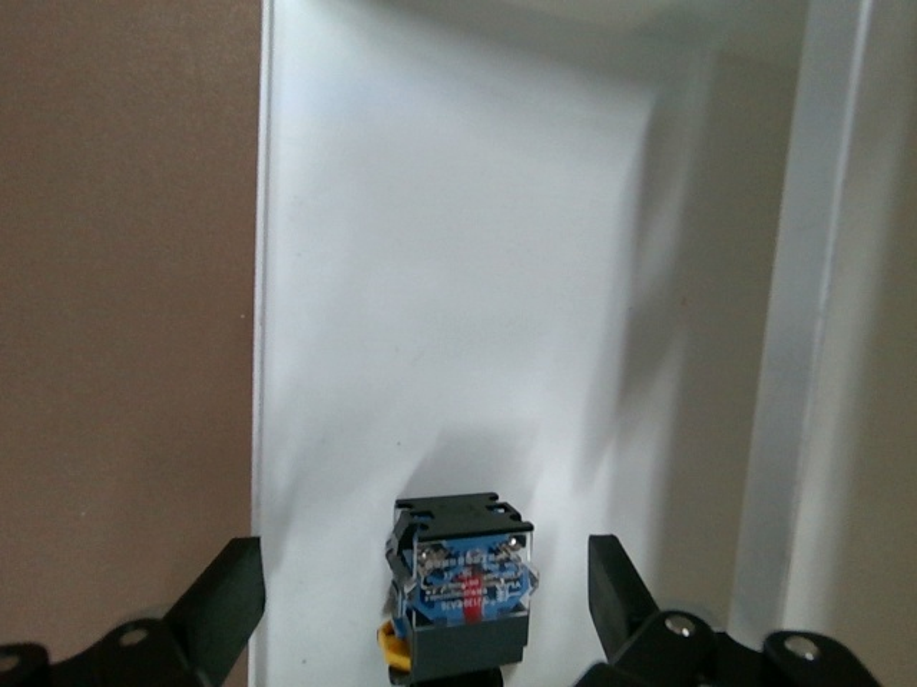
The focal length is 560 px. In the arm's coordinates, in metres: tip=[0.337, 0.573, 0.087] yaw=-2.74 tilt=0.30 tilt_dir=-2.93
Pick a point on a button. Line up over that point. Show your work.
Button: pixel (459, 590)
Where the gripper would land: (425, 547)
Gap right in the picture: about 0.004 m
Gap up in the picture: about -0.001 m
Picture right, in the arm's axes = (cos(yaw), sin(yaw)) = (cos(-2.74), sin(-2.74)) = (-0.920, -0.391)
Picture up, in the arm's axes = (-sin(yaw), cos(yaw)) = (0.391, -0.920)
Move = gap right * picture right + gap up * picture up = 0.004 * (-0.920, -0.391) + (-0.001) * (0.391, -0.920) = (-0.004, -0.001) m
New position = tip + move = (0.337, 0.573) + (-0.004, -0.001) = (0.333, 0.572) m
Length of the move = sqrt((-0.004)^2 + (-0.001)^2) = 0.004 m
Already lined up (within 0.02 m)? 0.004 < 0.02, so yes
